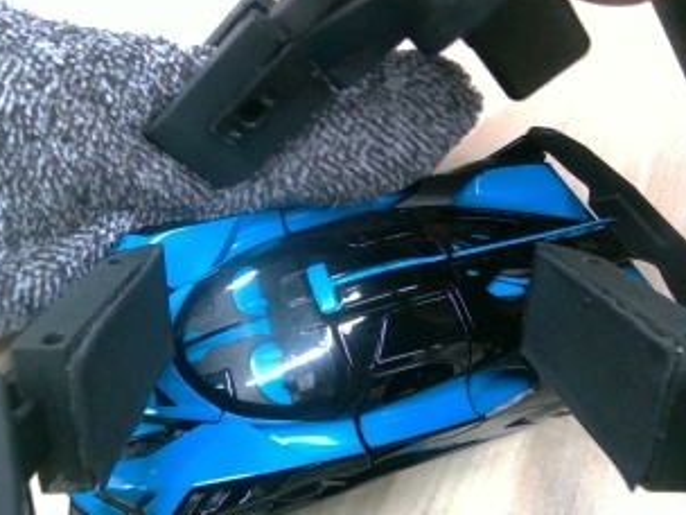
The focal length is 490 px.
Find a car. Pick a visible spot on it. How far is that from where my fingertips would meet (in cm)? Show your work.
Where the fingertips would meet: at (342, 276), depth ≈ 11.4 cm
Car: at (348, 371), depth ≈ 8.7 cm
Ahead = object depth − fingertip depth = 8.7 − 11.4 = -2.7 cm
Right of the fingertips ≈ -0.1 cm
Down from the fingertips ≈ 1.5 cm
Distance = √(ahead² + right² + down²) = √((-2.7)² + (-0.1)² + 1.5²) = 3.1 cm
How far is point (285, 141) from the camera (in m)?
0.11
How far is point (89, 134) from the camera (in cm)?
10.5
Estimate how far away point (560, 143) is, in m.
0.13
